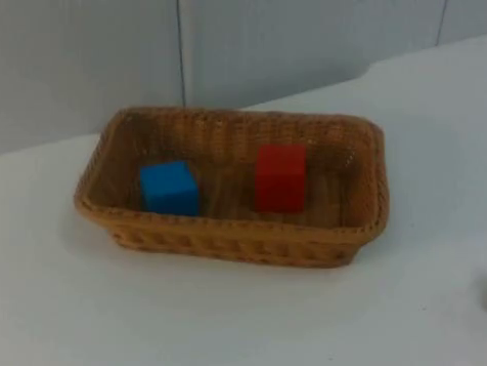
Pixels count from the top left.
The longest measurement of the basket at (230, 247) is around 11.6 inches.
